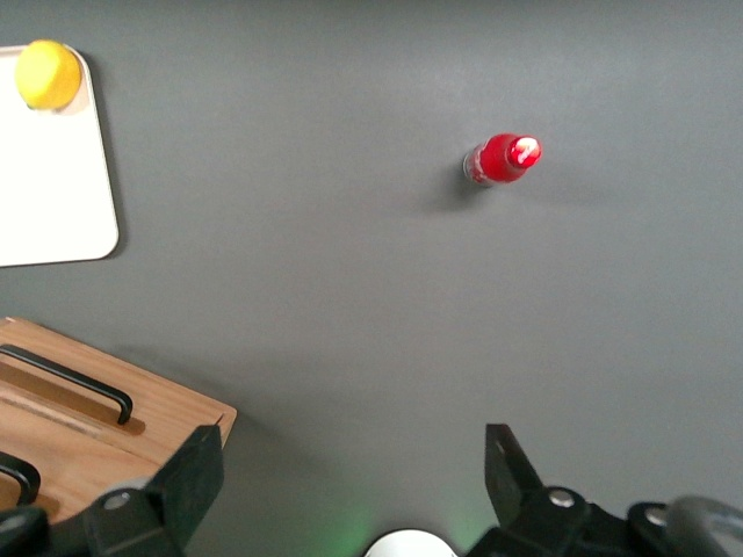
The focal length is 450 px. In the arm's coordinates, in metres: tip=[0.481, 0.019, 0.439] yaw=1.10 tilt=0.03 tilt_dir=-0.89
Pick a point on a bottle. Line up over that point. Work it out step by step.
Bottle: pixel (502, 159)
Spot straight below the gripper: (374, 268)
Offset right in the image ≈ 0.126 m
Offset up in the image ≈ 0.121 m
Image right, in the arm's axes = (cos(yaw), sin(yaw)) = (cos(1.10), sin(1.10)) = (0.454, 0.891)
Image up, in the arm's axes = (-sin(yaw), cos(yaw)) = (-0.891, 0.454)
Move = offset right · image right + offset up · image up = 0.126 · (0.454, 0.891) + 0.121 · (-0.891, 0.454) = (-0.051, 0.167) m
New position = tip + move = (0.481, 0.019) + (-0.051, 0.167) = (0.430, 0.186) m
Length of the move = √((-0.051)² + 0.167²) = 0.175 m
Lined up before moving (within 0.02 m)? 0.175 ≥ 0.02, so no
